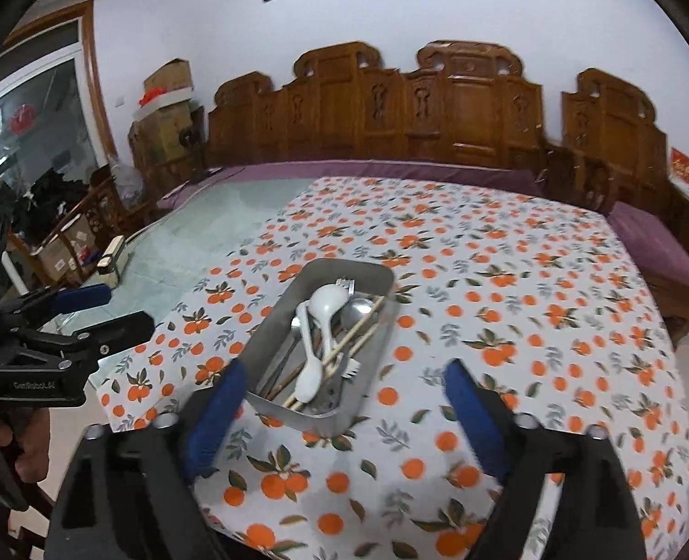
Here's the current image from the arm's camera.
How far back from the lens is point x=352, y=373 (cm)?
About 28.2cm.

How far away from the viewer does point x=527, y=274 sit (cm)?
About 37.8cm.

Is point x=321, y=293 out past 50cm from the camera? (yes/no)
No.

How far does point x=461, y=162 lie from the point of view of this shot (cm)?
About 116.4cm.

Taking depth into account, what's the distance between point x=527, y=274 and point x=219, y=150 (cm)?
About 203.8cm.

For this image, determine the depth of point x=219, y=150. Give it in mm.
About 1740mm.

